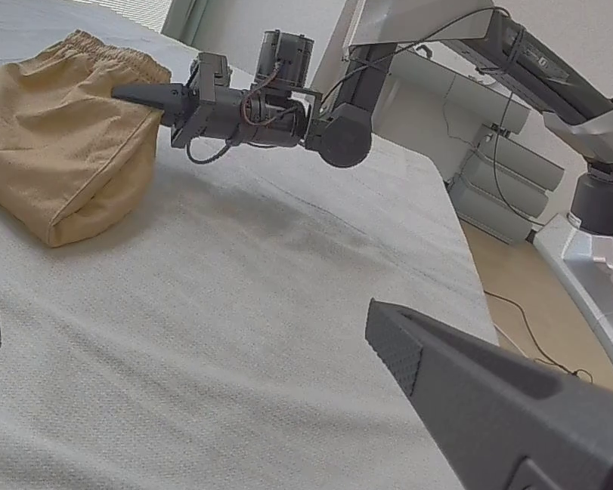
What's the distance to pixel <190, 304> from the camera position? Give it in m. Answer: 0.282 meters
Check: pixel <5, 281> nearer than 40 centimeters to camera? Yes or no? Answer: yes
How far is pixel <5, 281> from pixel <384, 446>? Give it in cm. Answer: 26.2 centimeters
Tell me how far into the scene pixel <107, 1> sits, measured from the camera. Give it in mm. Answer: 1350 millimeters
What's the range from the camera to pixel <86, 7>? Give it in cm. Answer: 110.0 centimeters
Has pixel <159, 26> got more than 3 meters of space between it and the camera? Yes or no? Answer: no
